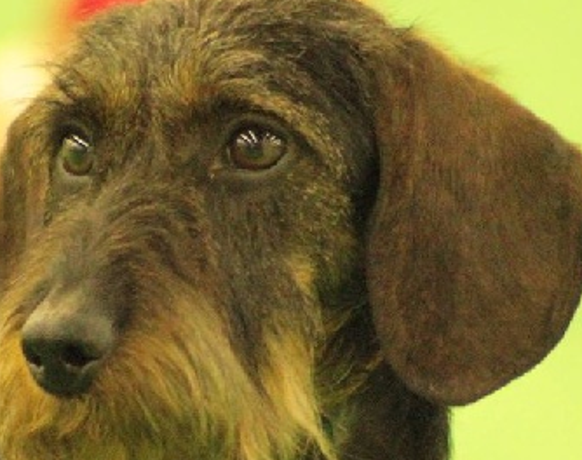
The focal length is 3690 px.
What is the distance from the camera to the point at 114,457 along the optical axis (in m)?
4.01

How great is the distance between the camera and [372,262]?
4317 millimetres

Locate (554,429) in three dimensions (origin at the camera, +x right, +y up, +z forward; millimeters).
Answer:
(591, -446, 8250)

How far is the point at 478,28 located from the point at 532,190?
8.06m

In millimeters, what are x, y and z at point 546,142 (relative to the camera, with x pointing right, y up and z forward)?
(304, 105, 4403)

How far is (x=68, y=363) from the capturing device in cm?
383

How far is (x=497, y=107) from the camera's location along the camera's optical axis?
4438 millimetres

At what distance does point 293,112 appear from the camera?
14.0ft

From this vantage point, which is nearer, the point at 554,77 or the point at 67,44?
the point at 67,44

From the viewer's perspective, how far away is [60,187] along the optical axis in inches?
176

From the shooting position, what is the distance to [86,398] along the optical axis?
153 inches

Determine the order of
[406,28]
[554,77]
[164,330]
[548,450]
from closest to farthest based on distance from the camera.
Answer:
[164,330] < [406,28] < [548,450] < [554,77]

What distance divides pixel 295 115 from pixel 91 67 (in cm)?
30

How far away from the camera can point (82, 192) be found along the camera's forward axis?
4.37m

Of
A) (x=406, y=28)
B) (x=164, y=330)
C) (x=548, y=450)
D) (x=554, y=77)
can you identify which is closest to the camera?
(x=164, y=330)

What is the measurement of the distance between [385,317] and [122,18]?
58cm

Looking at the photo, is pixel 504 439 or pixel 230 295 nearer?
pixel 230 295

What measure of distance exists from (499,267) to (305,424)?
0.33 m

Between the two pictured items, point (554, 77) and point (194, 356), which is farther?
point (554, 77)

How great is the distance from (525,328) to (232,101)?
443 millimetres

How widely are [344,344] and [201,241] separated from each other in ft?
1.29

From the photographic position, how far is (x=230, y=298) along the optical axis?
4097mm

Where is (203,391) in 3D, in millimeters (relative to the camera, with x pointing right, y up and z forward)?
(-94, -172, 3939)
